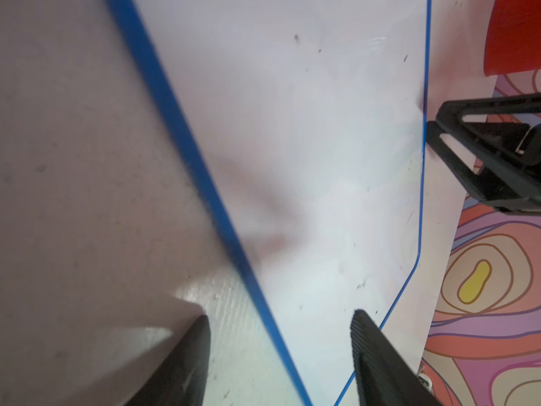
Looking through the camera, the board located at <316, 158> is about 117 mm away.
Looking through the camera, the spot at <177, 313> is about 88 mm away.
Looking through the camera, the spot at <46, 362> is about 65 mm away.
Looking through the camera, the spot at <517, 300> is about 422 mm away.
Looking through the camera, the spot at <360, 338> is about 85 mm away.
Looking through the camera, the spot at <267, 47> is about 84 mm away.
